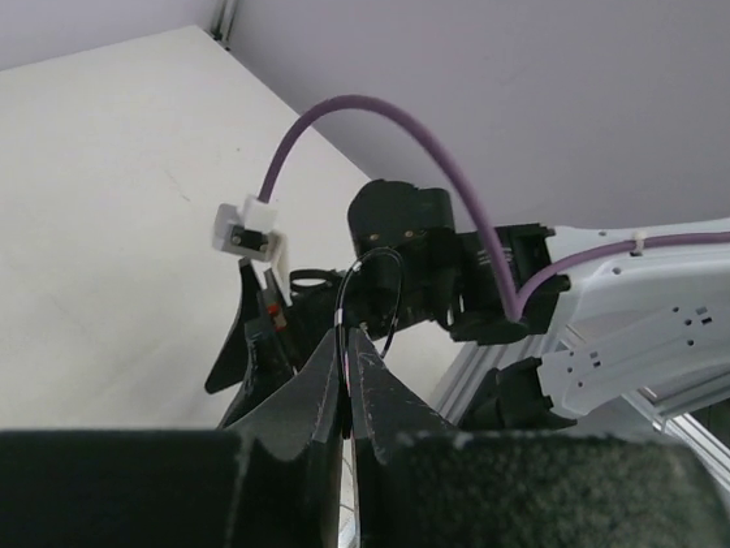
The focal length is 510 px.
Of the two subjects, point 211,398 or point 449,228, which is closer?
point 449,228

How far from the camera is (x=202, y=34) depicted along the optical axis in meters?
0.906

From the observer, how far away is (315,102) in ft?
3.130

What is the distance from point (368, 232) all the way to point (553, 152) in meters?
0.544

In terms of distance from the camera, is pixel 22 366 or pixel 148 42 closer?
pixel 22 366

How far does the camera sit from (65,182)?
0.609 m

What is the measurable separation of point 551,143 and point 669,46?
7.27 inches

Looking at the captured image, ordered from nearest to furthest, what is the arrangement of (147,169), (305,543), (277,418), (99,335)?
1. (305,543)
2. (277,418)
3. (99,335)
4. (147,169)

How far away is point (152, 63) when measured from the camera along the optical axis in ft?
2.641

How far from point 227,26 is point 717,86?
0.802 metres

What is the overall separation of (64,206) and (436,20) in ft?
1.881

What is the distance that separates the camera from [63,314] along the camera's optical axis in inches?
20.38

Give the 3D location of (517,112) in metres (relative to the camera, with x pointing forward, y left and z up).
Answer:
(0.771, -0.220, 0.237)

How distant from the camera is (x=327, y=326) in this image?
357mm

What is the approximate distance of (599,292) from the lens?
0.359 meters

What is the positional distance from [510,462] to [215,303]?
0.605 meters

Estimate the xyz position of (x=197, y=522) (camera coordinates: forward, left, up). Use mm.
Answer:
(30, 10, -15)

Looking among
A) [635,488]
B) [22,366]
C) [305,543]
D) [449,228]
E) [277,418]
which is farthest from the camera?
[22,366]

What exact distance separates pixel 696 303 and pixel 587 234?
91 millimetres

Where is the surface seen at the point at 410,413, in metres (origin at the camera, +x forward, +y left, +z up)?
(0.085, -0.007, -0.023)

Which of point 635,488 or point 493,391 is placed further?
point 493,391

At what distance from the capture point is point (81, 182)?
620 mm

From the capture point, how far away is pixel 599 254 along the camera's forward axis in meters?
0.369
